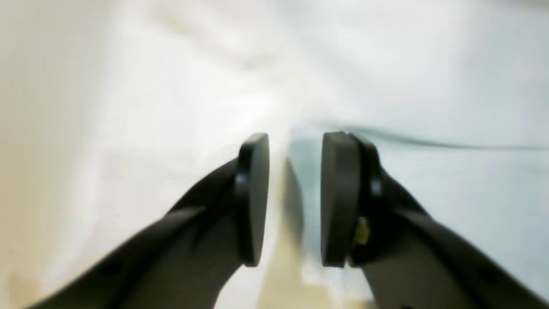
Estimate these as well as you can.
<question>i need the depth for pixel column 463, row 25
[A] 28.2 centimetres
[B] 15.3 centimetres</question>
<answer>[B]</answer>
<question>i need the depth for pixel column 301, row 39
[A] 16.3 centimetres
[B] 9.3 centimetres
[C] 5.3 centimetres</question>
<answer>[A]</answer>
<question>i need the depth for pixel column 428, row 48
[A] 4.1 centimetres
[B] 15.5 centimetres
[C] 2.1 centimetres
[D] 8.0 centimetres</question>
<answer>[B]</answer>
